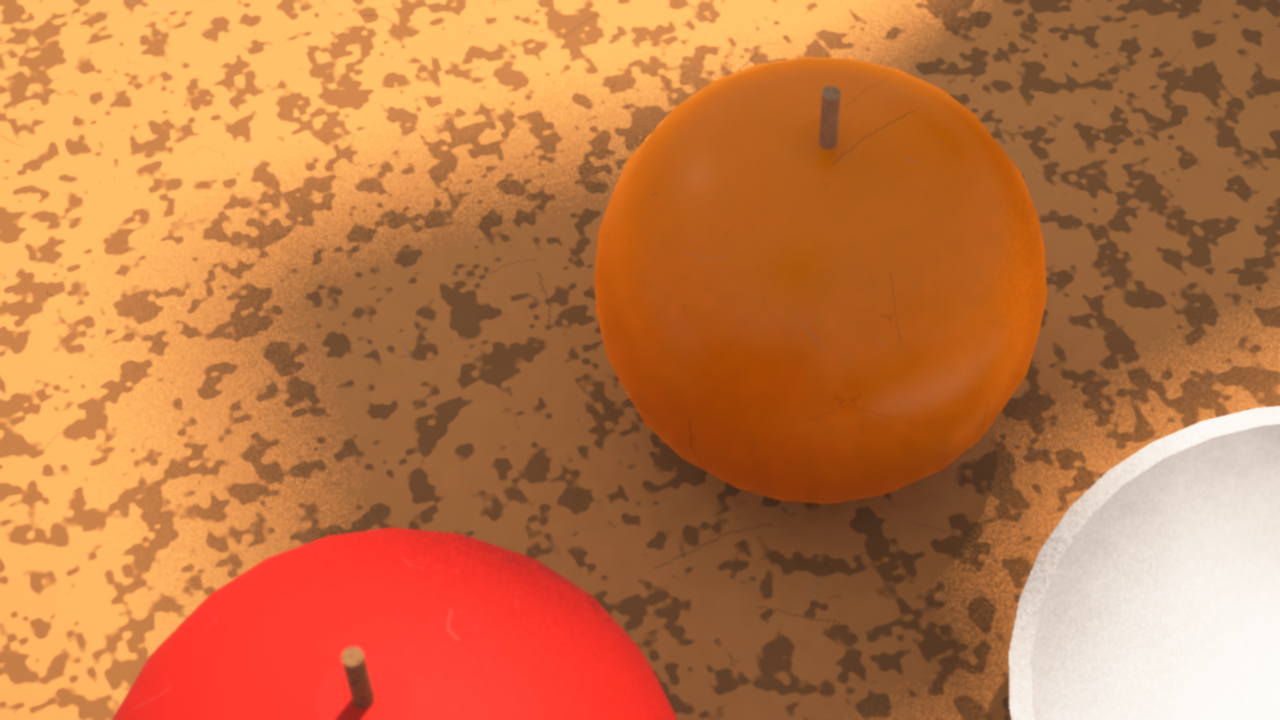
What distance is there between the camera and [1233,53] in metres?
0.404

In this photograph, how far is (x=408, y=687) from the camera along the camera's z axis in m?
0.255

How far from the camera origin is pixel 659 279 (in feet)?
1.027

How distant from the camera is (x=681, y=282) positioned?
311 mm

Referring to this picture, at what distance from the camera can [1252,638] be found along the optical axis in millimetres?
330

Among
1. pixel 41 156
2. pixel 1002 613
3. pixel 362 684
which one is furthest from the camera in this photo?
pixel 41 156

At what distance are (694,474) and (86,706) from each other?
3.89 inches

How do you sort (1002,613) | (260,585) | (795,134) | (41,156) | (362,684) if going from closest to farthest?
(362,684) → (260,585) → (795,134) → (1002,613) → (41,156)

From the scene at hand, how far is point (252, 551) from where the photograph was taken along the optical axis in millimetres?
347

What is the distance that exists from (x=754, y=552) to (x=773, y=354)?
4.9 centimetres

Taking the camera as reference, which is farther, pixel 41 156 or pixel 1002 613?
pixel 41 156

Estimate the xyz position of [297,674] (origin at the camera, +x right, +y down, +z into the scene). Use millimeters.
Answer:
(-39, 36, 257)

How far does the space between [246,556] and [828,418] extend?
3.82 inches

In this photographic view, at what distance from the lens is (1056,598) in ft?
1.022

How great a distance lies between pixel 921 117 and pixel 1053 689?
8.2cm

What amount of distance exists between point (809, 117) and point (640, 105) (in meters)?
0.089

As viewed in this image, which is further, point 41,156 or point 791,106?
point 41,156

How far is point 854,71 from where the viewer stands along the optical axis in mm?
324

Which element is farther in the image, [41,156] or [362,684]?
[41,156]

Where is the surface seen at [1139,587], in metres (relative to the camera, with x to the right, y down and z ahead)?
(0.072, 0.033, 0.325)

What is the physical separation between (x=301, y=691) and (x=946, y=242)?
110 mm

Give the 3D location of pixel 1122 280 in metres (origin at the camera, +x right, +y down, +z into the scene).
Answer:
(0.081, -0.013, 0.374)

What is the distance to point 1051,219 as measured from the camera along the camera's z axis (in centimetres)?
38.2
